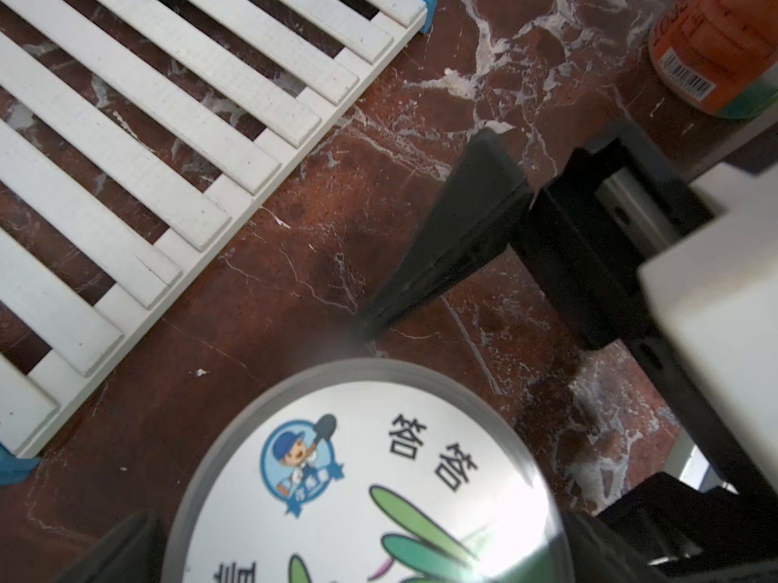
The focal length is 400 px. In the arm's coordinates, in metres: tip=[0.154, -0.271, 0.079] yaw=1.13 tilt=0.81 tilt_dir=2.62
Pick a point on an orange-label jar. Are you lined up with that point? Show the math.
Orange-label jar: at (752, 3)
Going straight down, the gripper lands at: (356, 532)
Offset right in the image ≈ 0.194 m
Offset up in the image ≈ 0.208 m
Image right, in the arm's axes = (cos(yaw), sin(yaw)) = (cos(1.13), sin(1.13)) = (0.427, 0.904)
Image up, in the arm's axes = (-sin(yaw), cos(yaw)) = (-0.904, 0.427)
Move = offset right · image right + offset up · image up = 0.194 · (0.427, 0.904) + 0.208 · (-0.904, 0.427) = (-0.105, 0.264) m
Goal = tip + move = (0.154, -0.271) + (-0.105, 0.264) = (0.049, -0.007) m
Length of the move = √((-0.105)² + 0.264²) = 0.284 m
Lined up (within 0.02 m)? 0.284 ≥ 0.02, so no
